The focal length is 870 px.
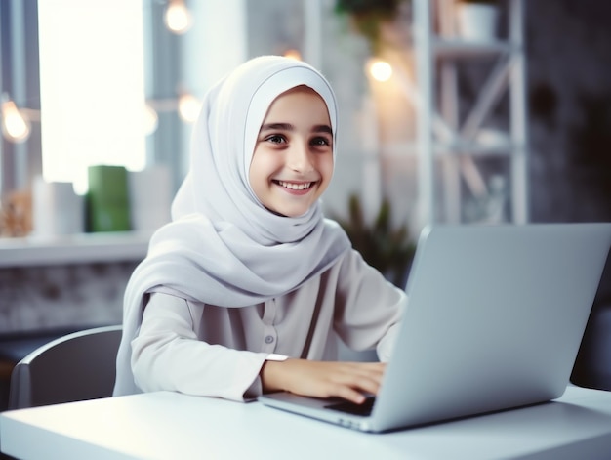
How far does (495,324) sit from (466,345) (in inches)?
1.6

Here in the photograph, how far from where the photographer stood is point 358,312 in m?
1.44

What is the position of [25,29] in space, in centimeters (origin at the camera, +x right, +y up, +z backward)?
(-94, 67, -290)

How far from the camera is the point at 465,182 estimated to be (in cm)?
420

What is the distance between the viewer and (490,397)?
926mm

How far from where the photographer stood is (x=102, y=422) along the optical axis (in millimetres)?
898

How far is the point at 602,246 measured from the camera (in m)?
0.96

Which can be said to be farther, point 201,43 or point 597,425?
point 201,43

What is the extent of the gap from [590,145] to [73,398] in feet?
13.2

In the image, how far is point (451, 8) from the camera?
3770 millimetres

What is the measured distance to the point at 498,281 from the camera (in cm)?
85

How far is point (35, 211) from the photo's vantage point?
263 centimetres

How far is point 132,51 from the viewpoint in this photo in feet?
10.5

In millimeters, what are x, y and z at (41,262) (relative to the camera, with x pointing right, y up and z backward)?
(-765, -93, -2510)

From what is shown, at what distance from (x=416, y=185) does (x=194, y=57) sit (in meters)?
1.15

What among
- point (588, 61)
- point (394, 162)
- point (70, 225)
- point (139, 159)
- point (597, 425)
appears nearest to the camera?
point (597, 425)

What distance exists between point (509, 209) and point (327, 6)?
4.13 ft

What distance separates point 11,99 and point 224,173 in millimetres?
1659

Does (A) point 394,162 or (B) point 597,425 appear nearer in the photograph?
(B) point 597,425

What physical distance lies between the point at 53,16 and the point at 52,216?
0.79 m

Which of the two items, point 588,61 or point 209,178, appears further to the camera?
point 588,61

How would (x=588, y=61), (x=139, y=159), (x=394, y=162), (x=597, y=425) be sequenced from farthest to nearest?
(x=588, y=61) > (x=394, y=162) > (x=139, y=159) > (x=597, y=425)

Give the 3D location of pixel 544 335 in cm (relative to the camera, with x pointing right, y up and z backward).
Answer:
(26, -11, -94)
